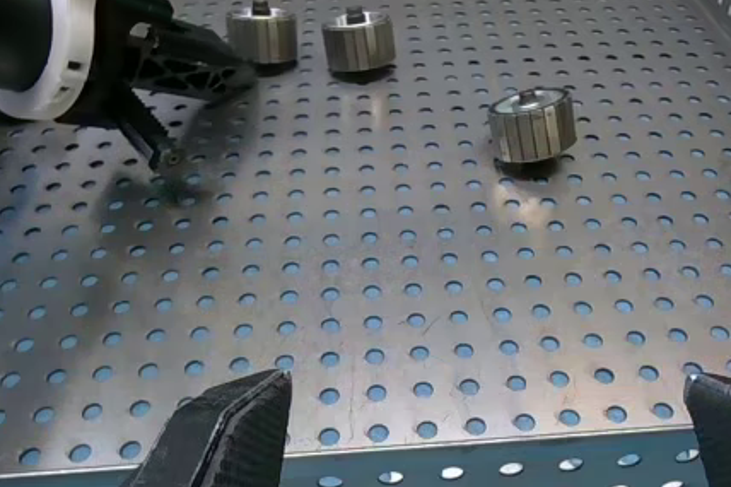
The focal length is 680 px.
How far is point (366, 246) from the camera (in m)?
0.255
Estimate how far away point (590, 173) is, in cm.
28.4
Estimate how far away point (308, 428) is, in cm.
20.1
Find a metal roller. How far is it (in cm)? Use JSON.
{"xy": [532, 123], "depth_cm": 27.5}
